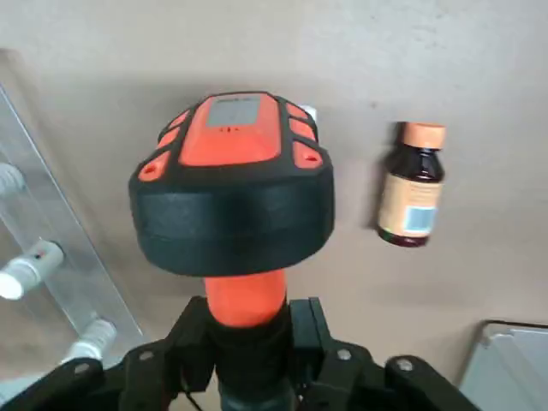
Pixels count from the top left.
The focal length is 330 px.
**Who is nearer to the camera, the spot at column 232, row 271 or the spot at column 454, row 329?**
In the comparison between the spot at column 232, row 271 and the spot at column 454, row 329, the closer to the camera is the spot at column 232, row 271.

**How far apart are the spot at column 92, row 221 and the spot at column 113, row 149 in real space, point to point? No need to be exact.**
A string stretched from the spot at column 92, row 221 to the spot at column 113, row 149 would measure 0.08 m.

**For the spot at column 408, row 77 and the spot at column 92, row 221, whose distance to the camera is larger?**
In this photo, of the spot at column 408, row 77 and the spot at column 92, row 221, the more distant one is the spot at column 92, row 221.

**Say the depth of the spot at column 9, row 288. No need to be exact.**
The z-distance from the camera to the spot at column 9, row 288 is 0.29 m.

